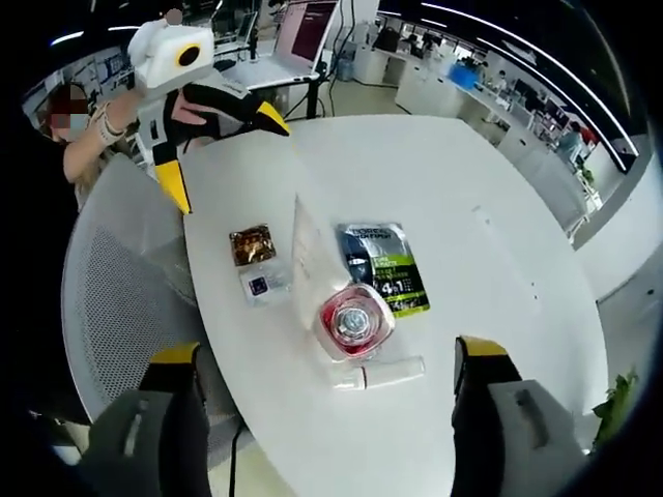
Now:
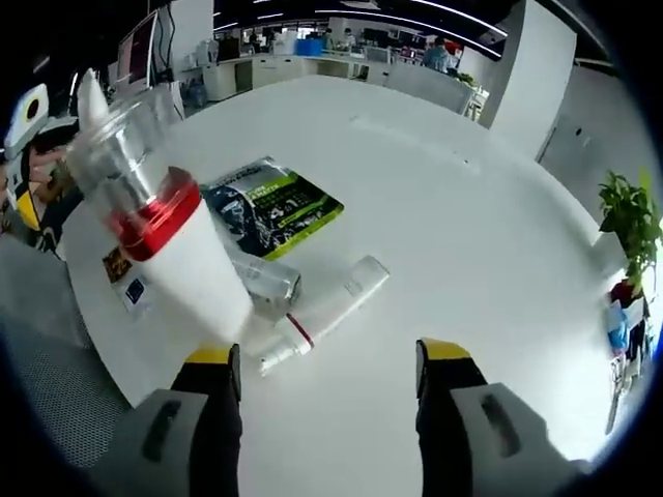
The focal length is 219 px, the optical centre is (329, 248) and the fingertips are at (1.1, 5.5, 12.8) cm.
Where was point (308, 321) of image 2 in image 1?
[371, 375]
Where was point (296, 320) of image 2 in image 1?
[365, 372]
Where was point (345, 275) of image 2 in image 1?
[403, 363]
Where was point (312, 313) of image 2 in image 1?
[376, 372]
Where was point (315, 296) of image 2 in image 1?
[382, 363]
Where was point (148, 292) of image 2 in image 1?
[272, 295]
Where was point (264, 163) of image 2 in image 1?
[394, 229]
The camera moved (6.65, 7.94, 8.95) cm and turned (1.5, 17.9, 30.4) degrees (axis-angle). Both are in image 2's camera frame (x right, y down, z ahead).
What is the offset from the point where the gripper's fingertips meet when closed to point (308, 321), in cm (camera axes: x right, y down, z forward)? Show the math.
Match in image 1: (371, 375)
Lens distortion: too large to triangulate
Depth by eye ~ 13.8 cm
Right of the camera ~ -1.4 cm
Down from the camera ~ 4.8 cm
Offset = (right, down, depth) - fingertips = (-1.4, 4.8, 13.8) - (1.1, 5.5, 12.8) = (-2.5, -0.7, 1.0) cm
If I closed now, would that point be between the fingertips? maybe
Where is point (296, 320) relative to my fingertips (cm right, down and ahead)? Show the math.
Match in image 1: (365, 372)
Lens distortion: too large to triangulate
Depth by eye ~ 13.7 cm
Right of the camera ~ -2.2 cm
Down from the camera ~ 4.8 cm
Offset = (right, down, depth) - fingertips = (-2.2, 4.8, 13.7) - (1.1, 5.5, 12.8) = (-3.3, -0.7, 0.9) cm
If I closed now, would that point be between the fingertips? maybe
